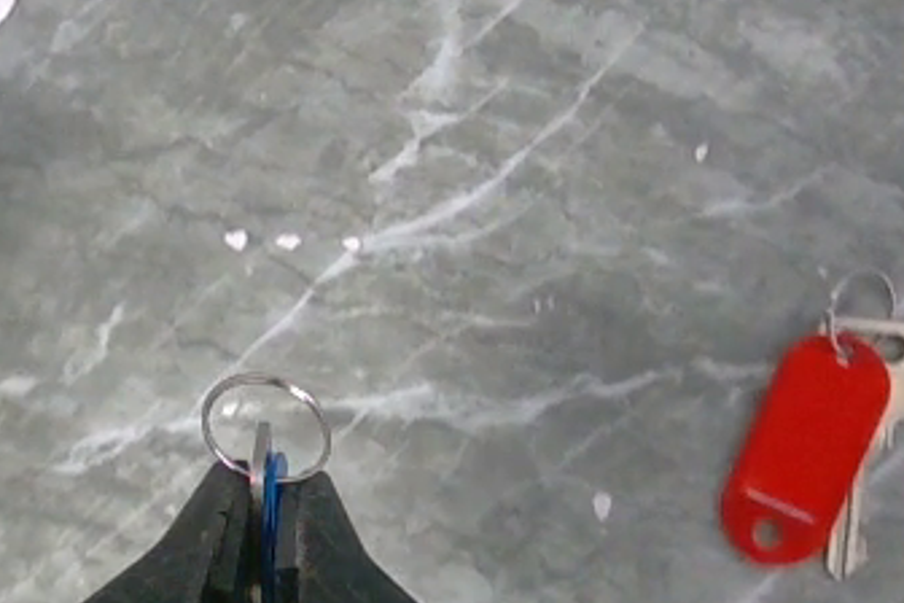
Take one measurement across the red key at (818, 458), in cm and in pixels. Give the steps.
Actual size ≈ 5.5 cm
Edge pixels: (771, 566), (880, 317)
Size in pixels = √((880 - 771)² + (566 - 317)²) = 272 px
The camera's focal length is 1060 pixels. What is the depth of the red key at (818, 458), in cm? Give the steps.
Depth = focal length · actual size / size in pixels = 1060 · 5.5 / 272 = 21.4 cm
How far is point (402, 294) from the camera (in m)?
0.22
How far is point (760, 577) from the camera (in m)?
0.21
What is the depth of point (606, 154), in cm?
21.8
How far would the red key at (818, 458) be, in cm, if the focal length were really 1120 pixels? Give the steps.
Depth = focal length · actual size / size in pixels = 1120 · 5.5 / 272 = 22.6 cm
